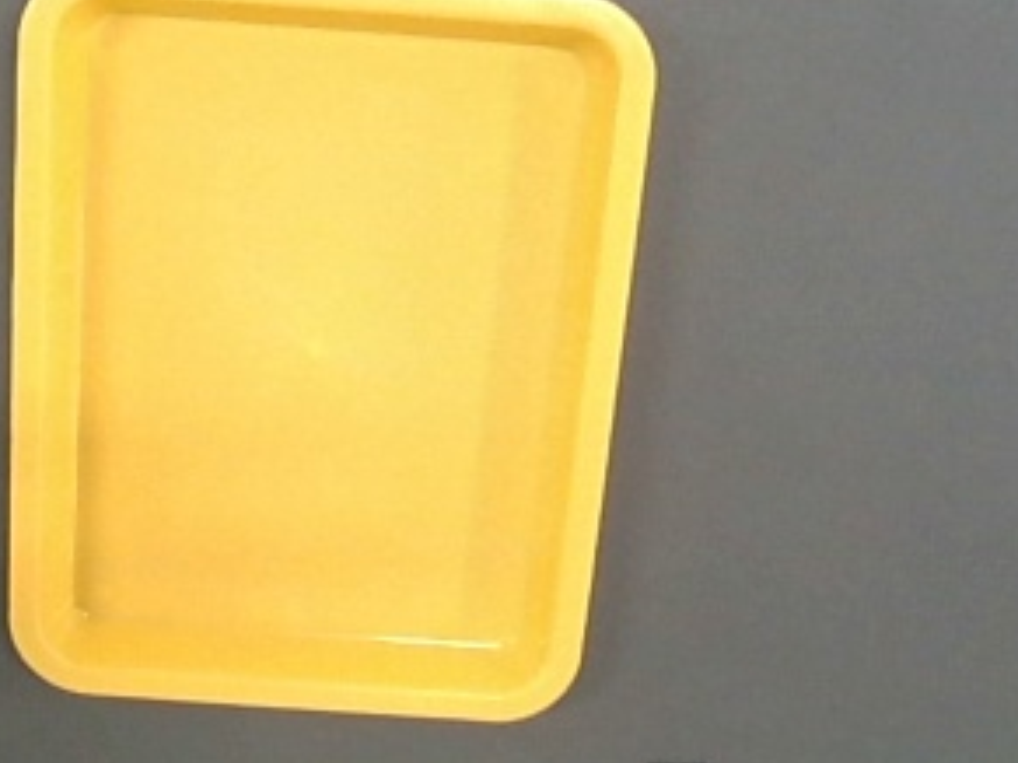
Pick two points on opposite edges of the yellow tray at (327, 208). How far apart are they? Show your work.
Real size: about 26.5 cm
Opposite edges: (15, 319), (615, 362)
Size in the image = sqrt((615 - 15)^2 + (362 - 319)^2) = 602 px
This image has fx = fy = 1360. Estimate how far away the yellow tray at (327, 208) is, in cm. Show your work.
Depth = focal length * real size / size in the image = 1360 * 26.5 / 602 = 59.9 cm
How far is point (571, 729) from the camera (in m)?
0.671
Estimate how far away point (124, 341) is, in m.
0.621
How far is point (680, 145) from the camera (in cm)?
60.1
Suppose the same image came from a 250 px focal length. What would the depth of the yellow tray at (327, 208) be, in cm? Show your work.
Depth = focal length * real size / size in the image = 250 * 26.5 / 602 = 11.0 cm
